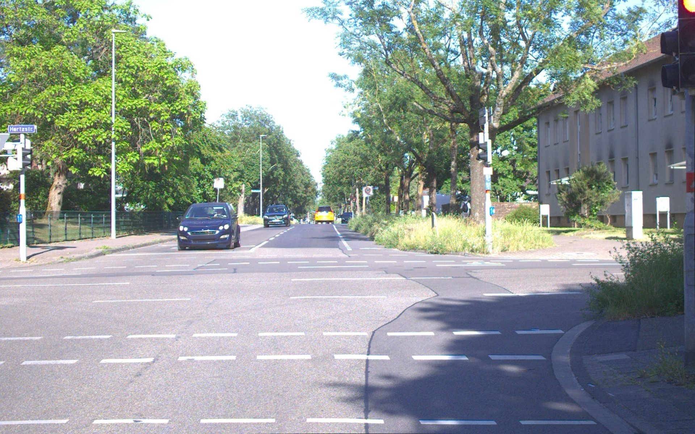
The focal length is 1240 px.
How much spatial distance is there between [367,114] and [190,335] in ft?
198

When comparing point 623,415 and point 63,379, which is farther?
point 63,379

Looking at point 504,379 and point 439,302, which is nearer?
point 504,379

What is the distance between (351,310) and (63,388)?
21.8 feet

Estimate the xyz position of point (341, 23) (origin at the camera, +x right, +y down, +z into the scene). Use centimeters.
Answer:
(-12, -589, 3880)

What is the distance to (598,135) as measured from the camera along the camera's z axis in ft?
204

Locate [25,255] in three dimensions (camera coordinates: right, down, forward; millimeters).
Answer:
(-8582, 1145, 33241)

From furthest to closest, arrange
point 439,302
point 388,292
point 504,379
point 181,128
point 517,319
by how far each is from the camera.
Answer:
1. point 181,128
2. point 388,292
3. point 439,302
4. point 517,319
5. point 504,379

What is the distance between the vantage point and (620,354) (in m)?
11.7

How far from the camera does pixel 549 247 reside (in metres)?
33.6

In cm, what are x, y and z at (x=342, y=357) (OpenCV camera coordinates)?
(-2, 133, 1139)

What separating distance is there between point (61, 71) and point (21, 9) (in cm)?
311

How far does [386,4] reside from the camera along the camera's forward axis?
40.2 metres

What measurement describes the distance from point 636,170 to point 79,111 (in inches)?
1036

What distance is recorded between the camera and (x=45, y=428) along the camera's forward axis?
8092 mm

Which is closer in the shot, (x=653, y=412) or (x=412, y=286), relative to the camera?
(x=653, y=412)

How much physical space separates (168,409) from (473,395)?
7.67 feet

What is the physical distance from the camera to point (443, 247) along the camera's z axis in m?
33.8

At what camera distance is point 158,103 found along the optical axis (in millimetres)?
53199

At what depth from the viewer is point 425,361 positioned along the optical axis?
11306 mm

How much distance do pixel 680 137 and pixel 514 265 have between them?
26.1m

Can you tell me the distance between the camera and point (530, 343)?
12.6 m

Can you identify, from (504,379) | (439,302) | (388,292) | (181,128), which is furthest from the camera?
(181,128)
